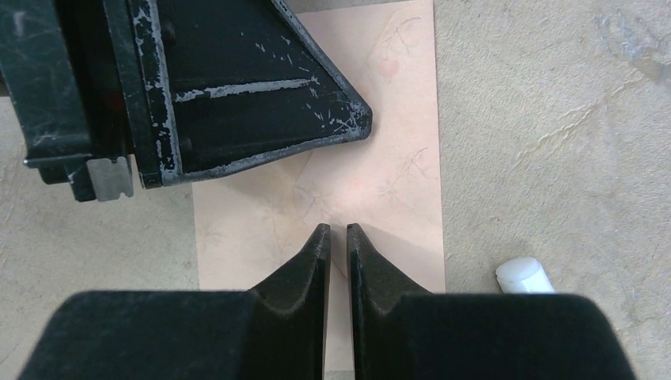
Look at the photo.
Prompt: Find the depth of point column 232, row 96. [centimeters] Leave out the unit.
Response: 10.2

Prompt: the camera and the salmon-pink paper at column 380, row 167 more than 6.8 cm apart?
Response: Yep.

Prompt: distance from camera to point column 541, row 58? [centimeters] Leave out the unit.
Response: 14.3

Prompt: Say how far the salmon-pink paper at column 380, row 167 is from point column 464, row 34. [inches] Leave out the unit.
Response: 2.6

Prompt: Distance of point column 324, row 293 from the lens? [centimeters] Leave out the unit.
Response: 11.3

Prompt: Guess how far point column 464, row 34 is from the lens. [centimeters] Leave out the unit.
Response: 14.5

